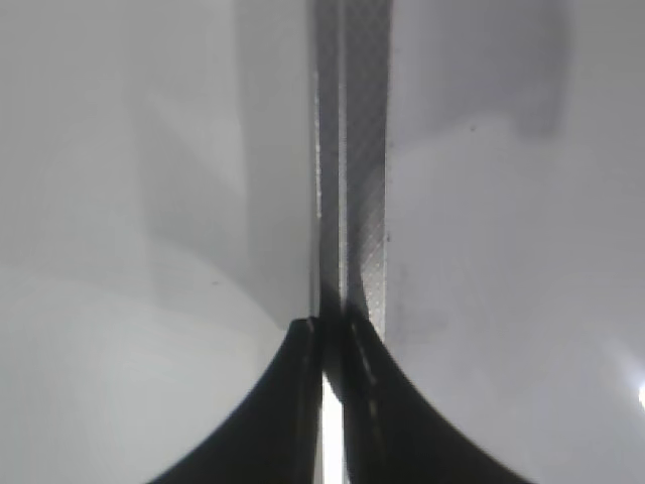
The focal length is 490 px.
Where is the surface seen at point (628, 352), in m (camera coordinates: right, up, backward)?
(0.092, -0.038, -0.150)

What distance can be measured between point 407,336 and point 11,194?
111 mm

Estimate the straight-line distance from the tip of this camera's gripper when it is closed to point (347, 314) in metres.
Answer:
0.020

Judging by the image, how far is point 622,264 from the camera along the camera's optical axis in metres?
0.142

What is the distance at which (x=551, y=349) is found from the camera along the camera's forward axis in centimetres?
14.8

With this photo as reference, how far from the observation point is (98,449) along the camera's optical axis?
0.485 ft

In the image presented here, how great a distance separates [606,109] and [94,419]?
0.537ft

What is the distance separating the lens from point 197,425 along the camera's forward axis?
14.8cm

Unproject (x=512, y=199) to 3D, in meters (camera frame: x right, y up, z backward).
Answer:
(0.051, 0.007, -0.134)

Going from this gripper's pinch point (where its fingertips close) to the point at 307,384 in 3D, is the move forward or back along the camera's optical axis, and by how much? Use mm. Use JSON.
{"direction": "back", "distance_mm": 31}

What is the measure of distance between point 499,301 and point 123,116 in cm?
11.2

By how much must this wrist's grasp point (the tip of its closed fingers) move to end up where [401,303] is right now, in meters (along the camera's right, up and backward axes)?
(0.019, 0.014, -0.018)

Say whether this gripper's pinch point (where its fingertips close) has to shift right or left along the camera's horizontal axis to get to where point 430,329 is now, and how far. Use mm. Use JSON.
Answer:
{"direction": "right", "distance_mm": 28}

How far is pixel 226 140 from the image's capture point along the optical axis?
125 mm

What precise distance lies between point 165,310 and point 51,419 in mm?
48

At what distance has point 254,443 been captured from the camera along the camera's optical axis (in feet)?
0.230

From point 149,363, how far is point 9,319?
0.127 ft

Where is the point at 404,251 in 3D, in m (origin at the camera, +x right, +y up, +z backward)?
(0.022, -0.007, -0.135)

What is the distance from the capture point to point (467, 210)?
0.134 m

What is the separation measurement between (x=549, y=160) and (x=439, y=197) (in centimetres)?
3.0

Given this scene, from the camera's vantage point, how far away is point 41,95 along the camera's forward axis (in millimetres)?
121

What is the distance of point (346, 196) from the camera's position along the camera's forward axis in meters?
0.129
